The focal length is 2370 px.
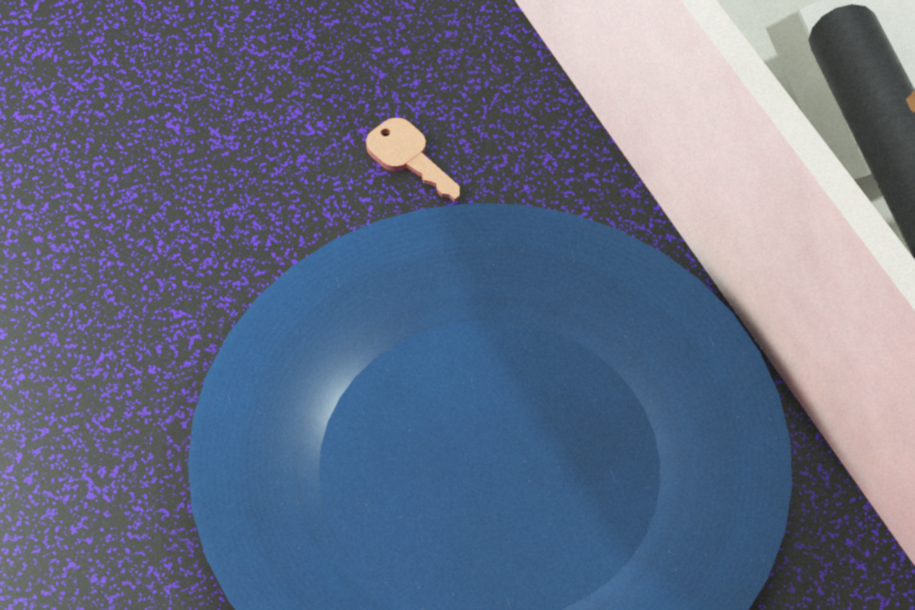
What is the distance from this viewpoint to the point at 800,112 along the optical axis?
0.798 m

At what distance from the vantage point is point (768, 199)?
2.710 ft

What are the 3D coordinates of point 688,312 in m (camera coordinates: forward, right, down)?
(0.882, 0.086, 0.003)

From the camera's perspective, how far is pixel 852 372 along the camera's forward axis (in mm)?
822

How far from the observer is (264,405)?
862mm

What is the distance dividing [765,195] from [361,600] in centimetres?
19.9

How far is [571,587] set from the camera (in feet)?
2.730

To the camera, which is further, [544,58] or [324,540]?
[544,58]

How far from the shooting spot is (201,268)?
0.906 meters

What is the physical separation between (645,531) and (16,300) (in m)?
0.253

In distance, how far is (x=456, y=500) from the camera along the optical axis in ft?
2.788

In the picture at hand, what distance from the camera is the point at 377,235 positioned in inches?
35.34

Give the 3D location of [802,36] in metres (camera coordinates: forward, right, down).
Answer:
(0.896, 0.130, -0.101)

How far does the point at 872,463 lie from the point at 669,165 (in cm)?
14.0

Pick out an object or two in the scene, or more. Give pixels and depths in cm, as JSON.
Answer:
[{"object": "key", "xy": [408, 154], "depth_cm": 93.0}]

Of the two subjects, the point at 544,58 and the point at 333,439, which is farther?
the point at 544,58

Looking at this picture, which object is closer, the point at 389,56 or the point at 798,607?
the point at 798,607

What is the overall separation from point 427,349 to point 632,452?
86 millimetres
